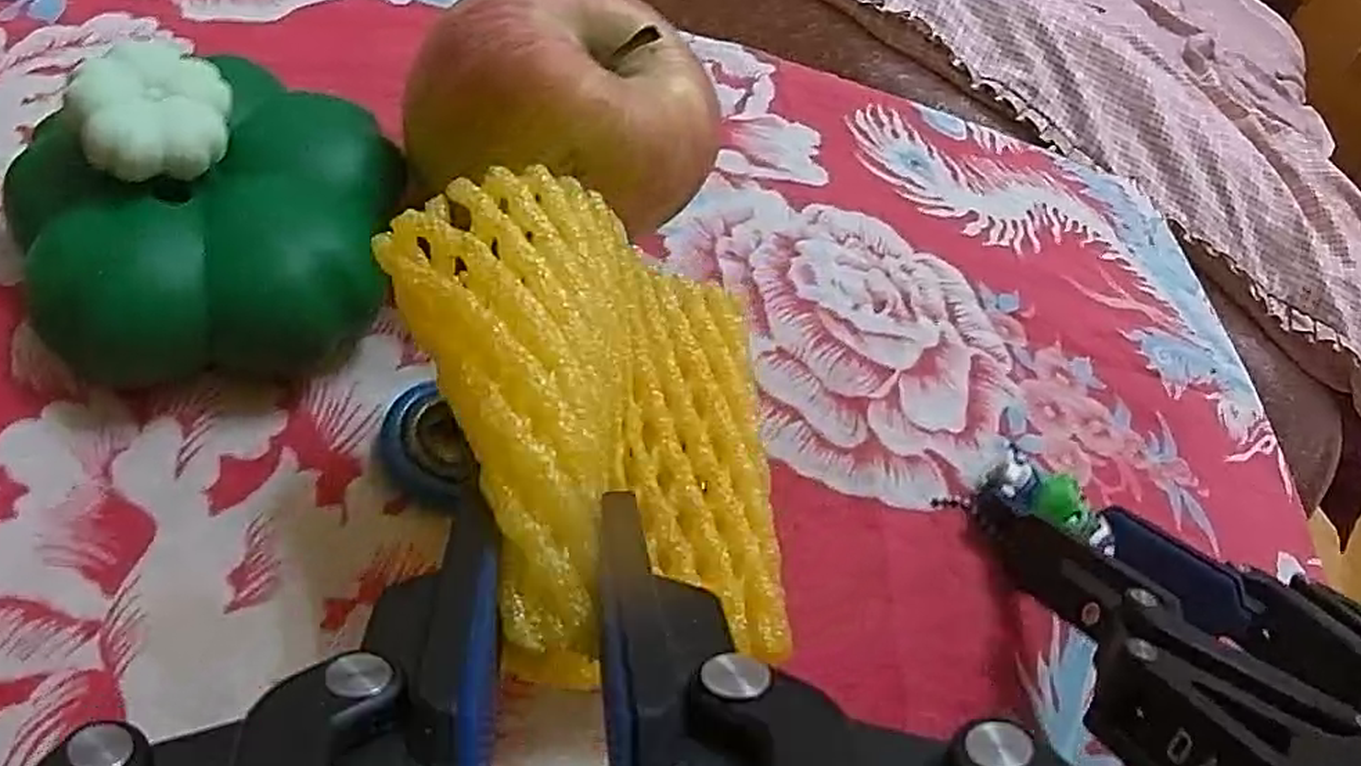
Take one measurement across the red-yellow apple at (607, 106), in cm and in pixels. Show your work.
Actual size ≈ 7.2 cm
Endpoints: (411, 72), (722, 126)
Size in pixels = √((722 - 411)² + (126 - 72)²) = 316 px
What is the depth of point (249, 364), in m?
0.168
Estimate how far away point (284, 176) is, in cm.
17.9
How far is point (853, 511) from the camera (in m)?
0.193
